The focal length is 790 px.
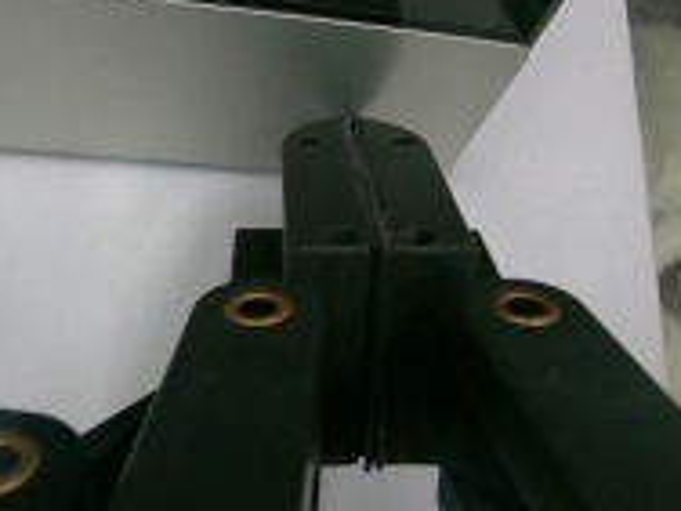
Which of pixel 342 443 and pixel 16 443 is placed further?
pixel 342 443

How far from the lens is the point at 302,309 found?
0.239 feet

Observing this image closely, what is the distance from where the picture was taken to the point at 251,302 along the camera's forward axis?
7.4 cm

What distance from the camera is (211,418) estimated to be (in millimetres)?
60

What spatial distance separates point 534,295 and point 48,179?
64mm

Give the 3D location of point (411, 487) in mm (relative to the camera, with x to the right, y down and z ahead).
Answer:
(9, 29, 100)

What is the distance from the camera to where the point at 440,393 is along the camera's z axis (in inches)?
3.34

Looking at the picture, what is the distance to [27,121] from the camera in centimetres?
9.5

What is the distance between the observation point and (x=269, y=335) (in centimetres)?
6.9

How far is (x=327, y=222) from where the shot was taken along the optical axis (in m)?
0.081

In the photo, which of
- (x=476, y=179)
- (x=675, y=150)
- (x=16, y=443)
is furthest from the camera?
(x=675, y=150)

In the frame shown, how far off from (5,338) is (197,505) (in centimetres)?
5.3

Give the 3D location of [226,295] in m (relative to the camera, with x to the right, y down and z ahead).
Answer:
(-0.011, 0.004, 0.073)

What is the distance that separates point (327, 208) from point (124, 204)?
0.095 ft

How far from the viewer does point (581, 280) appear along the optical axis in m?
0.123

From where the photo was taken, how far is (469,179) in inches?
4.83

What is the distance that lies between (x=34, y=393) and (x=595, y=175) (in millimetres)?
91

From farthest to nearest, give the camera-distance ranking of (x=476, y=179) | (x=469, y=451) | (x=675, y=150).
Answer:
(x=675, y=150)
(x=476, y=179)
(x=469, y=451)

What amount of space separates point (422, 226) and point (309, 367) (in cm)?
2.2

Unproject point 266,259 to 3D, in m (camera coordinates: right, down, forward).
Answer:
(-0.008, 0.000, 0.087)

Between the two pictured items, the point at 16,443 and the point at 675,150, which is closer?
the point at 16,443
